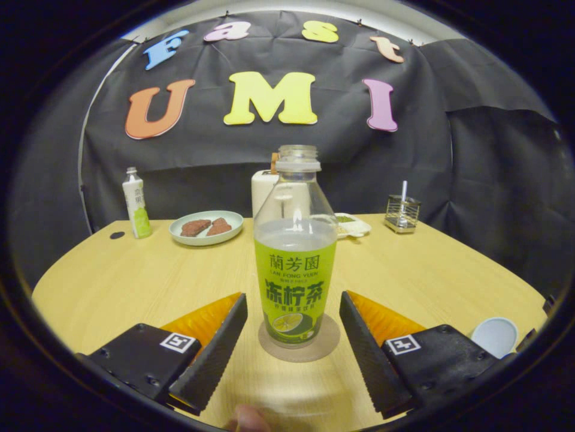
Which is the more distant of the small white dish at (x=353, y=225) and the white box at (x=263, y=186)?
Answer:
small white dish
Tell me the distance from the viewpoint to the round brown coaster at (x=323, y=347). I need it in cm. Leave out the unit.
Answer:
15.9
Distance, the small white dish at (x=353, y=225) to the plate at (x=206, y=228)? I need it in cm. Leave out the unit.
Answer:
39.3
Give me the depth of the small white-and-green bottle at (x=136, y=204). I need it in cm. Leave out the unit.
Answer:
36.6
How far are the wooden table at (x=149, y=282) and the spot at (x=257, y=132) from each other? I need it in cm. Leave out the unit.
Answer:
59.1
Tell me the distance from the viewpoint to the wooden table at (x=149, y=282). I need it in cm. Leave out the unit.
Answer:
24.3
